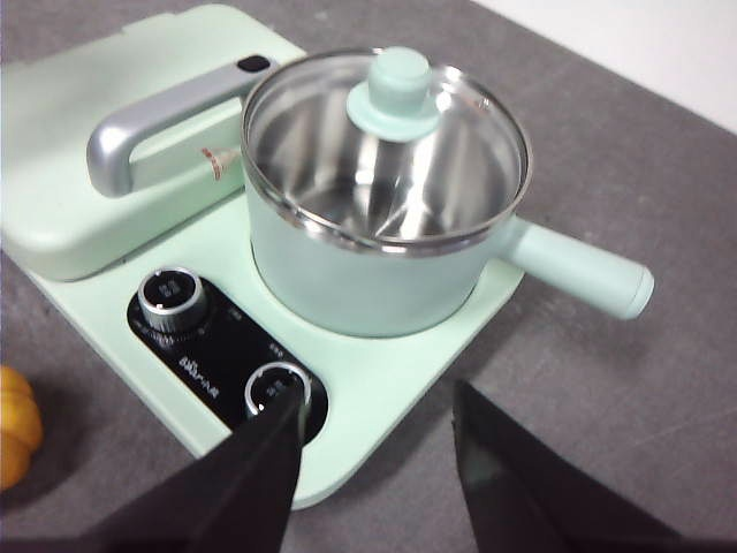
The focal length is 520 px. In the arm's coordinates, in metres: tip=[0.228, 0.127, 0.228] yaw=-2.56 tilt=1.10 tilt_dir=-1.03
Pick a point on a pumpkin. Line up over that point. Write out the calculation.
Pumpkin: pixel (21, 432)
Where the gripper would land: below the image
Offset right in the image ≈ -0.168 m
Offset up in the image ≈ 0.056 m
Image right, in the arm's axes = (cos(yaw), sin(yaw)) = (cos(-2.56), sin(-2.56)) = (-0.836, -0.549)
Image up, in the arm's axes = (-sin(yaw), cos(yaw)) = (0.549, -0.836)
Move = offset right × image right + offset up × image up = -0.168 × (-0.836, -0.549) + 0.056 × (0.549, -0.836) = (0.171, 0.045) m
Goal = tip + move = (0.228, 0.127) + (0.171, 0.045) = (0.399, 0.172) m
Distance to move = √(0.171² + 0.045²) = 0.177 m
Already lined up (within 0.02 m)? 0.177 ≥ 0.02, so no
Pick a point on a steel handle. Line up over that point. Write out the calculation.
Steel handle: pixel (123, 129)
Where the gripper would land: below the image
Offset right in the image ≈ -0.134 m
Offset up in the image ≈ 0.187 m
Image right, in the arm's axes = (cos(yaw), sin(yaw)) = (cos(-2.56), sin(-2.56)) = (-0.836, -0.549)
Image up, in the arm's axes = (-sin(yaw), cos(yaw)) = (0.549, -0.836)
Move = offset right × image right + offset up × image up = -0.134 × (-0.836, -0.549) + 0.187 × (0.549, -0.836) = (0.215, -0.083) m
Goal = tip + move = (0.228, 0.127) + (0.215, -0.083) = (0.443, 0.044) m
Distance to move = √(0.215² + (-0.083)²) = 0.230 m
Already lined up (within 0.02 m)? 0.230 ≥ 0.02, so no
